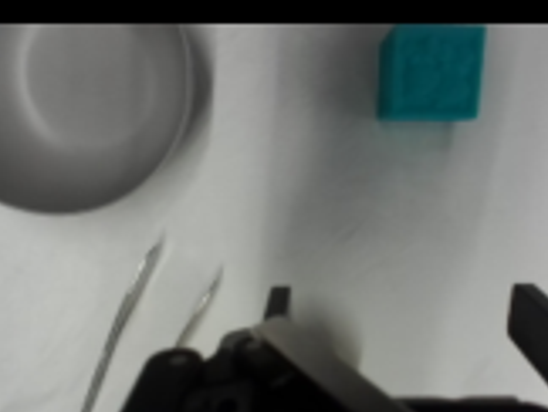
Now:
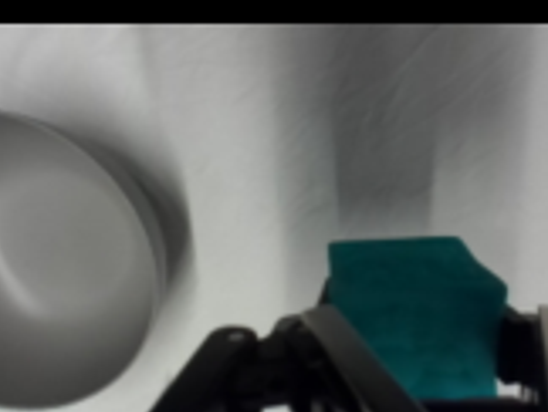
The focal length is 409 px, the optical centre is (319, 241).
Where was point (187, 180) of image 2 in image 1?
[220, 42]
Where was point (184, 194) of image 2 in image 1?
[214, 55]
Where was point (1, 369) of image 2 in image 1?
[13, 180]
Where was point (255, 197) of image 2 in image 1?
[278, 70]
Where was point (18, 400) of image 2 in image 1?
[29, 205]
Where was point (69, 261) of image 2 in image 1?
[91, 101]
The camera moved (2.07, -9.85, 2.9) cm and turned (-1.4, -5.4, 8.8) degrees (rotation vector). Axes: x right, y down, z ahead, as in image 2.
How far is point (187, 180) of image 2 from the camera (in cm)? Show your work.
Same point in image 1: (220, 42)
Lens distortion: small
Corrected for the turn = (220, 42) rotated by (1.4, 5.4, -8.8) degrees = (229, 48)
Disparity in y = 48 - 180 = -132 px
Pixels from centre = 48 - 241 = -193 px
Depth = (focal length * move down - pixels from centre * move ahead) / disparity = (409 * (-9.85) - (-193) * 2.9) / (-132) = (-4028.65 - (-559.7)) / (-132) = -3468.95 / (-132) = 26.3 cm
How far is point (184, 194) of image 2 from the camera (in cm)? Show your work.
Same point in image 1: (214, 55)
Lens distortion: small
Corrected for the turn = (214, 55) rotated by (1.4, 5.4, -8.8) degrees = (226, 62)
Disparity in y = 62 - 194 = -132 px
Pixels from centre = 62 - 241 = -179 px
Depth = (focal length * move down - pixels from centre * move ahead) / disparity = (409 * (-9.85) - (-179) * 2.9) / (-132) = (-4028.65 - (-519.1)) / (-132) = -3509.55 / (-132) = 26.6 cm
